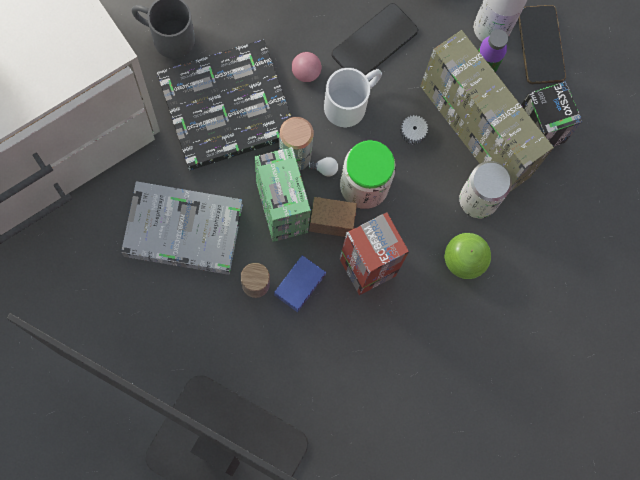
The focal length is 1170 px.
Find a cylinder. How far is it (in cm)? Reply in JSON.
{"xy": [255, 280], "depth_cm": 184.4}
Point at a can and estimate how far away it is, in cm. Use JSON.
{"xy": [297, 139], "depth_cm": 182.5}
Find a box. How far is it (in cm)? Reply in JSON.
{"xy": [373, 253], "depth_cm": 172.7}
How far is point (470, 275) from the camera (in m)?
1.88
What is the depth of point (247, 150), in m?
1.95
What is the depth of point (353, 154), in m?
1.82
